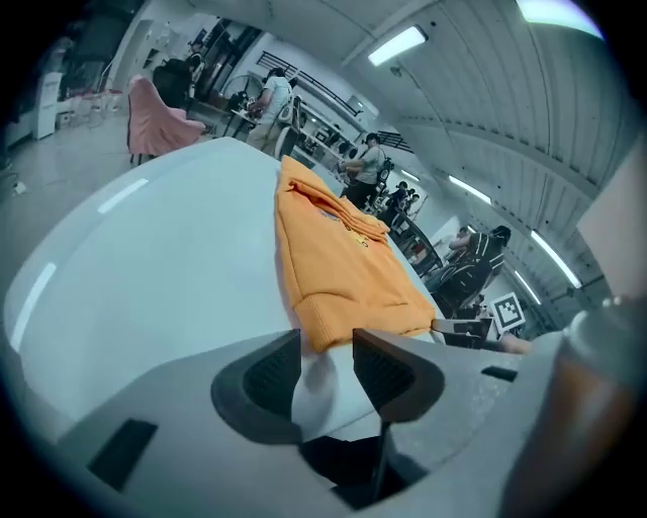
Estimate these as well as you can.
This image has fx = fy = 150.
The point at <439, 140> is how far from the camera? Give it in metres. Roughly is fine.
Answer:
roughly 2.40 metres
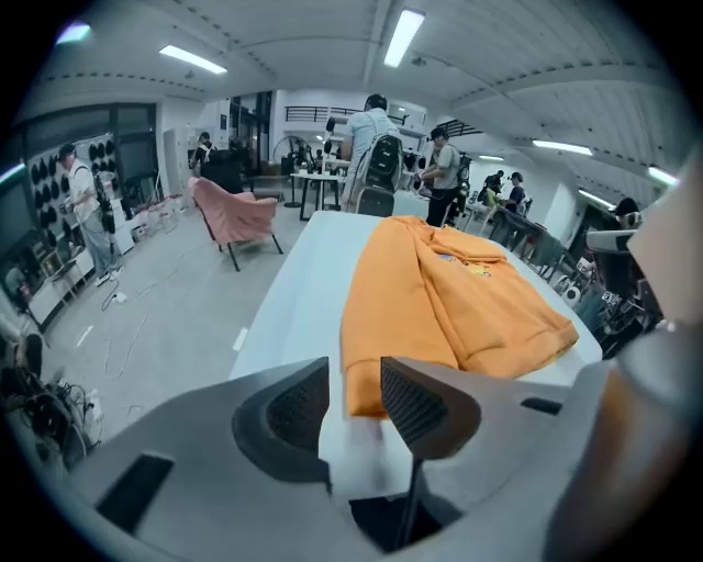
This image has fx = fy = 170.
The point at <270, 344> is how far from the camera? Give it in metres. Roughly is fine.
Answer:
roughly 0.15 metres
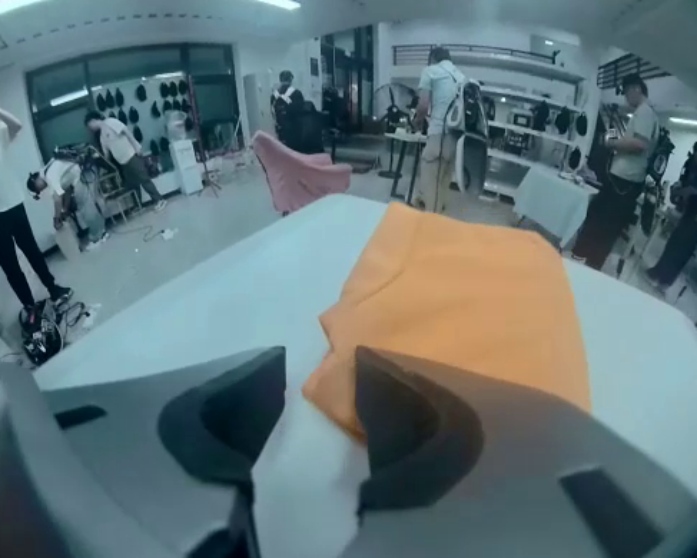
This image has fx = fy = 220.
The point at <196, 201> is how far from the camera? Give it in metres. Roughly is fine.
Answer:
roughly 2.49 metres
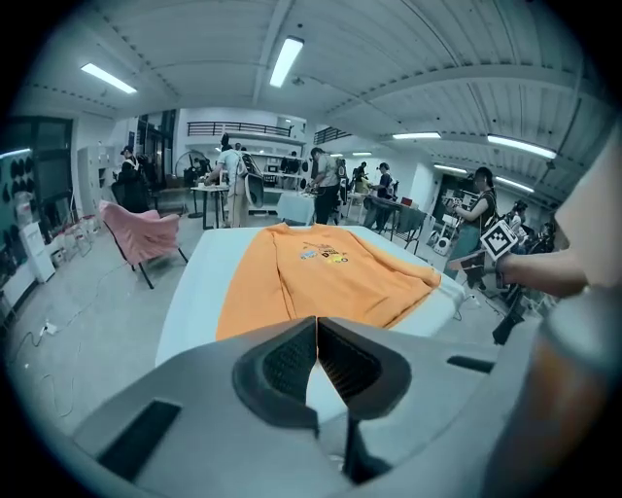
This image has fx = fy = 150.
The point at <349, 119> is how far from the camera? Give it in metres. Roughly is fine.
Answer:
roughly 3.23 metres
